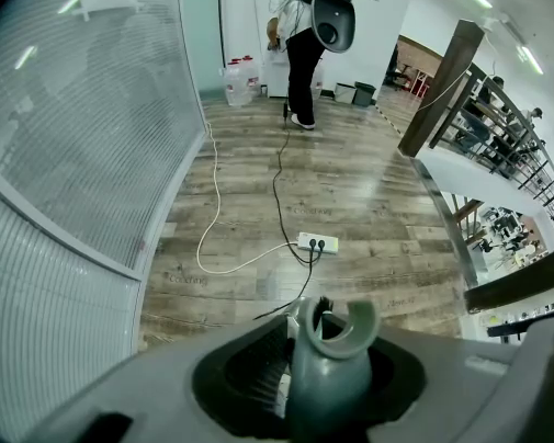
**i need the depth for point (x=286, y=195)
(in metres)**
1.041 metres

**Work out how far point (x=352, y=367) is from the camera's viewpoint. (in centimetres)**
5.3 centimetres

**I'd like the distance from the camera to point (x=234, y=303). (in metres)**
0.710 metres

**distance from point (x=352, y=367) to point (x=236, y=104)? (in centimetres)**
246.6 centimetres

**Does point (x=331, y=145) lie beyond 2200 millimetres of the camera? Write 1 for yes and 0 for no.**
0

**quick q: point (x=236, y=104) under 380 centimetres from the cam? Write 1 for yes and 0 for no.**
1

